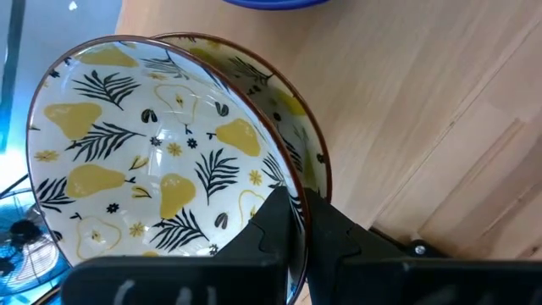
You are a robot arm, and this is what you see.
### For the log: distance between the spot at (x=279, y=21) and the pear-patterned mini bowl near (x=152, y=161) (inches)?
4 inches

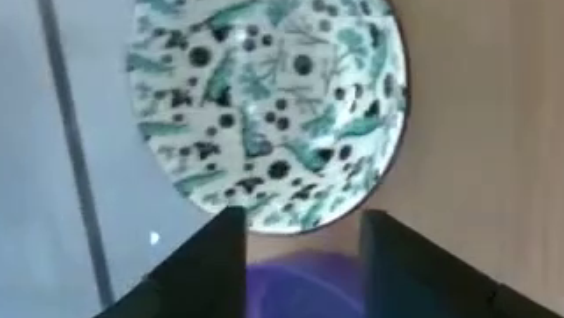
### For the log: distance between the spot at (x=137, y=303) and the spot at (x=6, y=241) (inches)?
86 inches

